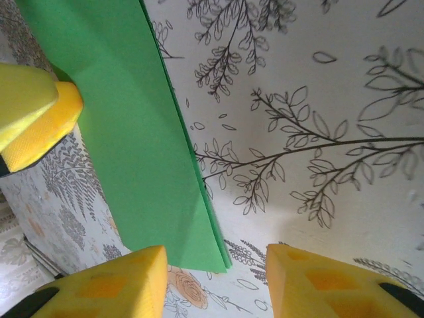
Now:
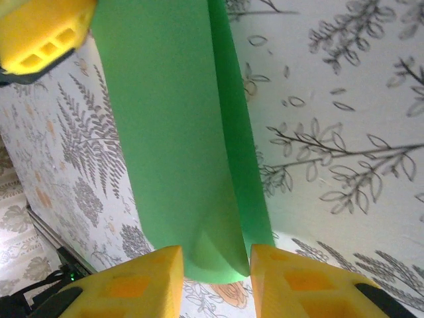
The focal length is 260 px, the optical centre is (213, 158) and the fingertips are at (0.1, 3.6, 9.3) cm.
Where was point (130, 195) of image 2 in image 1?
[104, 216]
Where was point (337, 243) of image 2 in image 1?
[253, 239]
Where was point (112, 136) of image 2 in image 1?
[80, 164]
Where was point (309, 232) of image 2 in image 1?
[233, 233]
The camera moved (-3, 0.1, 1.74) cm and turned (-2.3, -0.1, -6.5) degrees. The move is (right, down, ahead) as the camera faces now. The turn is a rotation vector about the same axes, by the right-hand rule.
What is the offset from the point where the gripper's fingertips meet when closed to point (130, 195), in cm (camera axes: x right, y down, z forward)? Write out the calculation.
Same point in image 1: (104, 216)
Lens distortion: small
Corrected for the turn = (104, 216) rotated by (2.3, 0.1, 6.5) degrees = (100, 193)
Disparity in x = 100 − 130 = -30 px
Pixels from centre = 100 − 213 = -113 px
Depth = (focal length × move right − pixels from centre × move ahead) / disparity = (260 × (-3) − (-113) × 1.74) / (-30) = (-780 − (-196.62)) / (-30) = -583.38 / (-30) = 19.4 cm
Right of the camera = (x − centre x) × depth / focal length = (130 − 213) × 19.4 / 260 = -6.2 cm
Down from the camera = (y − centre y) × depth / focal length = (195 − 158) × 19.4 / 260 = 2.8 cm
From the fingertips = (right, down, depth) − fingertips = (-6.2, 2.8, 19.4) − (0.1, 3.6, 9.3) = (-6.3, -0.8, 10.1) cm
Between the fingers? no
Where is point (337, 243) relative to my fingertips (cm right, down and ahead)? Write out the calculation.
Same point in image 1: (253, 239)
Lens distortion: small
Corrected for the turn = (253, 239) rotated by (2.3, 0.1, 6.5) degrees = (244, 232)
Disparity in x = 244 − 337 = -93 px
Pixels from centre = 244 − 213 = 31 px
Depth = (focal length × move right − pixels from centre × move ahead) / disparity = (260 × (-3) − 31 × 1.74) / (-93) = (-780 − 53.94) / (-93) = -833.94 / (-93) = 9.0 cm
Right of the camera = (x − centre x) × depth / focal length = (337 − 213) × 9.0 / 260 = 4.3 cm
Down from the camera = (y − centre y) × depth / focal length = (243 − 158) × 9.0 / 260 = 2.9 cm
From the fingertips = (right, down, depth) − fingertips = (4.3, 2.9, 9.0) − (0.1, 3.6, 9.3) = (4.2, -0.7, -0.3) cm
Between the fingers? maybe
